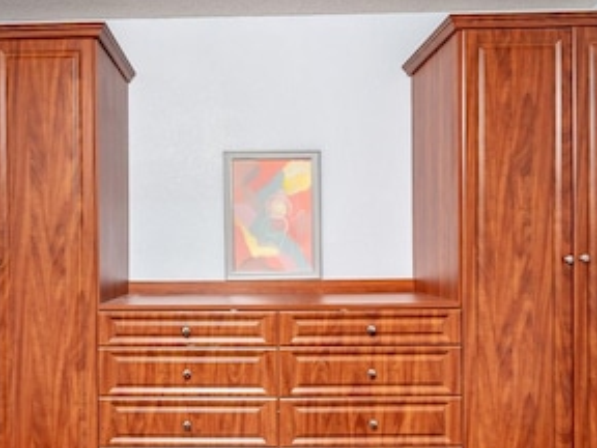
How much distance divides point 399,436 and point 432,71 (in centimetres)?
168

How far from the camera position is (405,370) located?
2.89m

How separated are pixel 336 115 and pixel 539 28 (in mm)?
1056

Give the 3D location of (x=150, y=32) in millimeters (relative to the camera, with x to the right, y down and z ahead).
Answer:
(-796, -1015, 3522)

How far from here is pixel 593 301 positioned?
2921 mm

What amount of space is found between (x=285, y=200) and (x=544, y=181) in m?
1.25

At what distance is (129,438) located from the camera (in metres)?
2.78

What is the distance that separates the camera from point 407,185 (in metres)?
3.61

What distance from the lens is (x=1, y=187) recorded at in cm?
274

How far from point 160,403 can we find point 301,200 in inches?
51.5

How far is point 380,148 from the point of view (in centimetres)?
360

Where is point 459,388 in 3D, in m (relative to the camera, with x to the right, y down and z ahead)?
(0.67, 0.70, 2.89)

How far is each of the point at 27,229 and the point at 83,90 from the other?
0.64m

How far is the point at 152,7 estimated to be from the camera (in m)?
3.35

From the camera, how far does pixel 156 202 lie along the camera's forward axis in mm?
3503

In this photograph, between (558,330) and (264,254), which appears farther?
(264,254)

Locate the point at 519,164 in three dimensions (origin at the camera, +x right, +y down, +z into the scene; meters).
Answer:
(0.91, -0.24, 2.93)

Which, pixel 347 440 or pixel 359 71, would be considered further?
pixel 359 71

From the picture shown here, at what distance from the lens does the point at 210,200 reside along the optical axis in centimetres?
351

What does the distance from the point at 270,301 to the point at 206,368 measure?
42cm

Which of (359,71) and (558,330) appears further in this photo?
(359,71)
